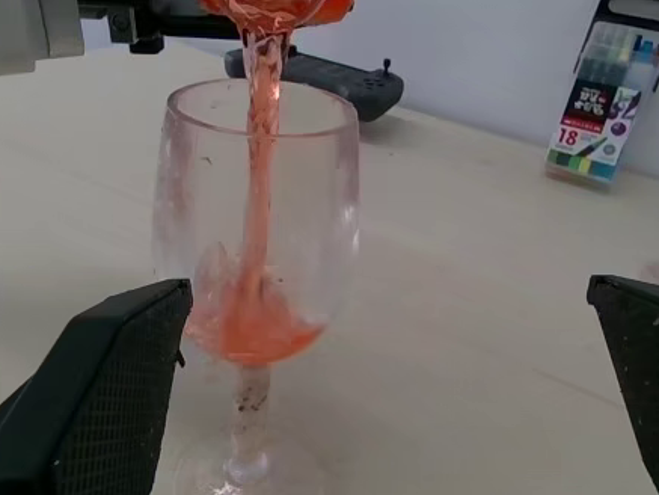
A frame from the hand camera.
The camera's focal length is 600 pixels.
At what distance from the camera does point [220, 488] appear? [mm]
260
At what distance from the camera does point [481, 343] appear? [mm]
364
At what distance from the camera does point [501, 350] appear? [mm]
360
At what distance from the camera does the orange-red drink @ [260, 136] appear? [mm]
176
